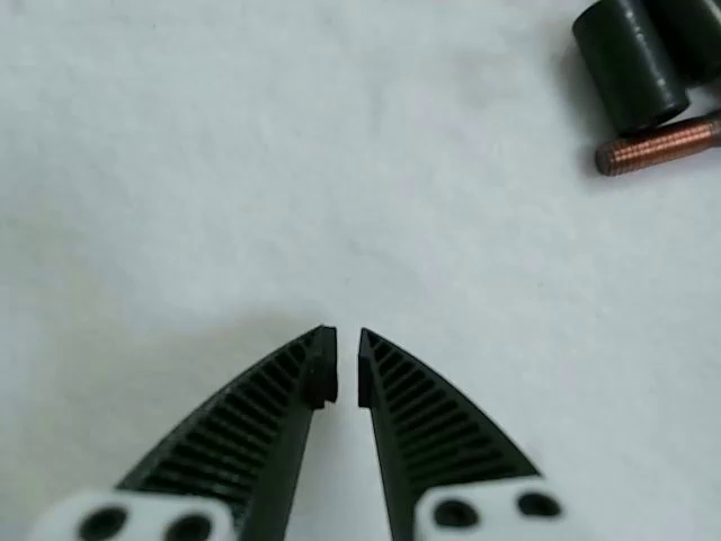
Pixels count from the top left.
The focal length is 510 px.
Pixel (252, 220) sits 0.147 meters from the camera.
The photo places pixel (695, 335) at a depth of 0.134 meters.
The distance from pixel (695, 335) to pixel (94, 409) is 0.164 meters.
